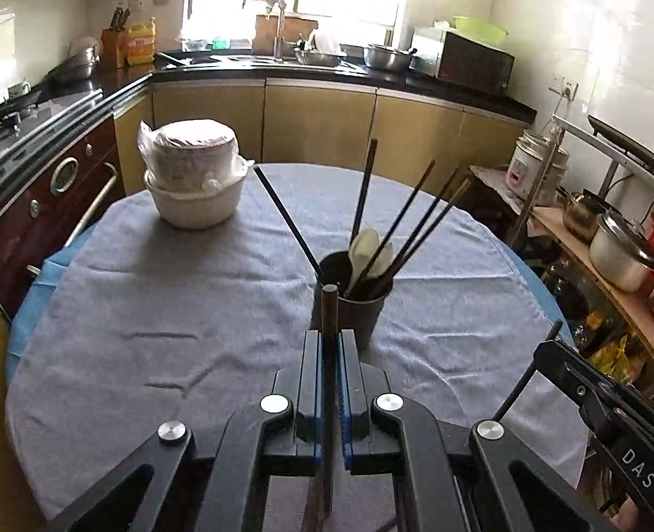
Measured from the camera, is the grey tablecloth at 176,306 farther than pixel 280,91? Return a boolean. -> false
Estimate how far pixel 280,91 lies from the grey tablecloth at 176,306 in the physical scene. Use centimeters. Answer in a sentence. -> The distance separating the grey tablecloth at 176,306 and pixel 280,91 is roughly 94.9 centimeters.
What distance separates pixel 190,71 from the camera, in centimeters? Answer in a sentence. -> Along the camera's viewing axis, pixel 190,71 is 92.8 centimeters out.
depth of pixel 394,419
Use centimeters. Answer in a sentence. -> In this image, the depth of pixel 394,419 is roughly 7.4 centimeters.
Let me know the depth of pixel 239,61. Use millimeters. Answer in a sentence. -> From the viewpoint of this photo, pixel 239,61 is 1129 millimeters away.
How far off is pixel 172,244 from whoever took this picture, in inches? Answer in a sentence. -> Relative to the camera, pixel 172,244 sits at a depth of 19.0 inches.
